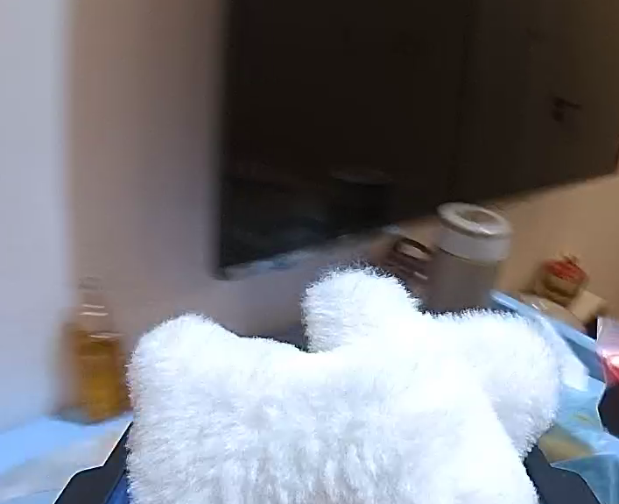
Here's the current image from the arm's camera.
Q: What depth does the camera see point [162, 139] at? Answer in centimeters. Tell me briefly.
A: Looks like 45.1 centimeters.
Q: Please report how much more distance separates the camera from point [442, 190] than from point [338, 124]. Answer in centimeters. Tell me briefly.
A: Around 13.7 centimeters, I think.
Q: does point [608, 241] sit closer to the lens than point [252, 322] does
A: no
